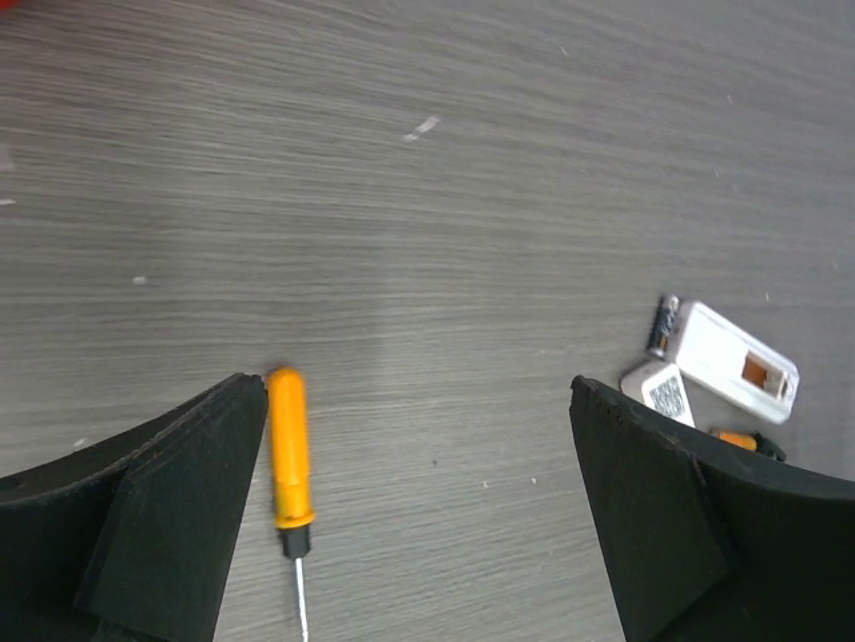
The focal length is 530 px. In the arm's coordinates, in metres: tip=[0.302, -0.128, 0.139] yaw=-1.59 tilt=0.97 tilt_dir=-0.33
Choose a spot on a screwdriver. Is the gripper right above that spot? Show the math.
Screwdriver: pixel (286, 387)
Where the gripper would land: (316, 365)
Error right in the image ≈ -0.017 m
Error up in the image ≈ -0.008 m
Image right, in the arm's axes = (cos(yaw), sin(yaw)) = (cos(-1.59), sin(-1.59)) = (-0.019, -1.000)
Image up, in the arm's axes = (-sin(yaw), cos(yaw)) = (1.000, -0.019)
Move = error right * image right + error up * image up = -0.017 * (-0.019, -1.000) + (-0.008) * (1.000, -0.019) = (-0.008, 0.017) m
Goal = tip + move = (0.302, -0.128) + (-0.008, 0.017) = (0.294, -0.111) m
Length of the move = sqrt((-0.008)^2 + 0.017^2) = 0.019 m
Lined up (within 0.02 m)? 0.019 < 0.02, so yes
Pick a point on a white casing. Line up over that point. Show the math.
White casing: pixel (711, 351)
Where the gripper would land: (316, 365)
Error right in the image ≈ 0.263 m
Error up in the image ≈ 0.006 m
Image right, in the arm's axes = (cos(yaw), sin(yaw)) = (cos(-1.59), sin(-1.59)) = (-0.019, -1.000)
Image up, in the arm's axes = (-sin(yaw), cos(yaw)) = (1.000, -0.019)
Move = error right * image right + error up * image up = 0.263 * (-0.019, -1.000) + 0.006 * (1.000, -0.019) = (0.001, -0.263) m
Goal = tip + move = (0.302, -0.128) + (0.001, -0.263) = (0.303, -0.391) m
Length of the move = sqrt(0.001^2 + (-0.263)^2) = 0.263 m
Lined up already (within 0.02 m)? 0.263 >= 0.02, so no
